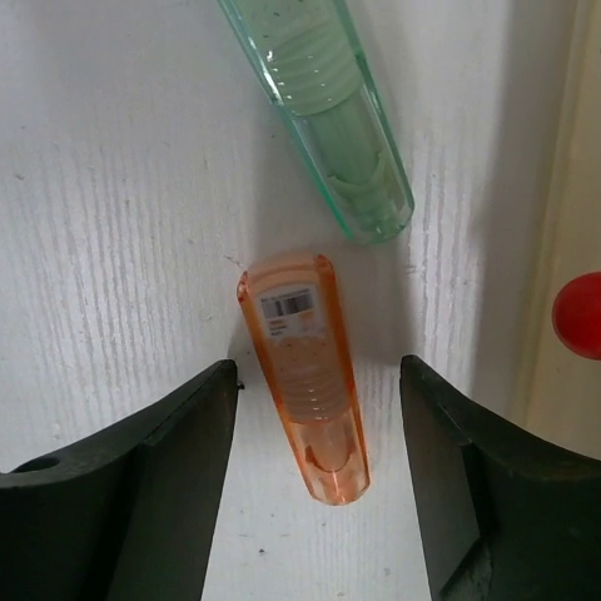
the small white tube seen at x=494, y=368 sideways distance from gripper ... not in frame
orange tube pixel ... x=303, y=376
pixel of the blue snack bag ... not visible
